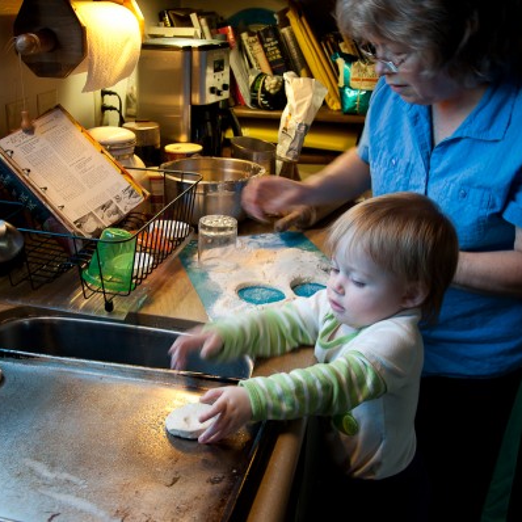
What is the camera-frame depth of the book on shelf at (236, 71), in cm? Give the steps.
Edges: (225, 26), (251, 108)
Real size across the line of sight ≈ 29.4 cm
Apparent size = √((251 − 225)² + (108 − 26)²) = 86 px
Focal length ≈ 680 px
Depth = focal length × real size / apparent size = 680 × 29.4 / 86 = 232.5 cm
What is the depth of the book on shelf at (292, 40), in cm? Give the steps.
Edges: (280, 10), (302, 76)
Real size across the line of sight ≈ 23.7 cm
Apparent size = √((302 − 280)² + (76 − 10)²) = 70 px
Depth = focal length × real size / apparent size = 680 × 23.7 / 70 = 230.2 cm
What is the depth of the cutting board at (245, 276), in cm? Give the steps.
Edges: (191, 283), (322, 252)
Real size across the line of sight ≈ 26.6 cm
Apparent size = √((322 − 191)² + (283 − 252)²) = 135 px
Depth = focal length × real size / apparent size = 680 × 26.6 / 135 = 134.0 cm
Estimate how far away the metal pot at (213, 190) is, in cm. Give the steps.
Edges: (163, 181), (266, 172)
Real size across the line of sight ≈ 23.0 cm
Apparent size = √((266 − 163)² + (181 − 172)²) = 103 px
Depth = focal length × real size / apparent size = 680 × 23.0 / 103 = 151.8 cm
